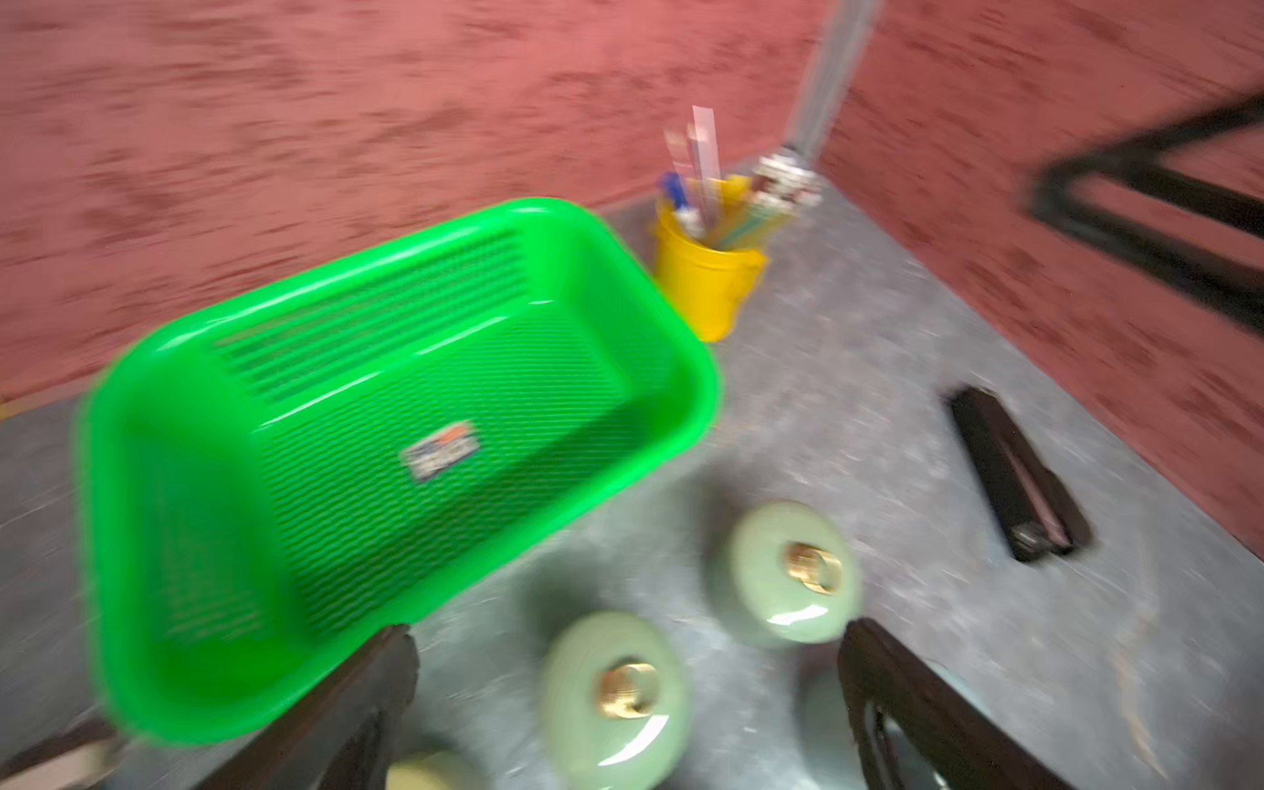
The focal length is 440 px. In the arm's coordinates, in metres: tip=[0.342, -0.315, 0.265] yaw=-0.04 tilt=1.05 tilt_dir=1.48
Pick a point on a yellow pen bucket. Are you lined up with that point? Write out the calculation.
Yellow pen bucket: at (704, 278)
Going straight down, the gripper lands at: (601, 677)
Offset right in the picture ≈ 0.084 m
Offset up in the picture ≈ 0.283 m
Picture right, in the arm's axes = (cos(yaw), sin(yaw)) = (cos(-0.04), sin(-0.04)) = (0.999, -0.040)
Picture up, in the arm's axes = (-sin(yaw), cos(yaw)) = (0.040, 0.999)
Move = offset right × picture right + offset up × picture up = 0.084 × (0.999, -0.040) + 0.283 × (0.040, 0.999) = (0.095, 0.279) m
Target = tip + move = (0.342, -0.315) + (0.095, 0.279) = (0.437, -0.036) m
Distance to move = √(0.095² + 0.279²) = 0.295 m
Lined up (within 0.02 m)? 0.295 ≥ 0.02, so no
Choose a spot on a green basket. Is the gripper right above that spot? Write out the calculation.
Green basket: at (362, 429)
Going straight down, the gripper lands at: (601, 677)
Offset right in the picture ≈ -0.207 m
Offset up in the picture ≈ 0.175 m
Picture right, in the arm's axes = (cos(yaw), sin(yaw)) = (cos(-0.04), sin(-0.04)) = (0.999, -0.040)
Picture up, in the arm's axes = (-sin(yaw), cos(yaw)) = (0.040, 0.999)
Move = offset right × picture right + offset up × picture up = -0.207 × (0.999, -0.040) + 0.175 × (0.040, 0.999) = (-0.200, 0.183) m
Target = tip + move = (0.342, -0.315) + (-0.200, 0.183) = (0.142, -0.132) m
Distance to move = √((-0.200)² + 0.183²) = 0.271 m
Lined up (within 0.02 m)? 0.271 ≥ 0.02, so no
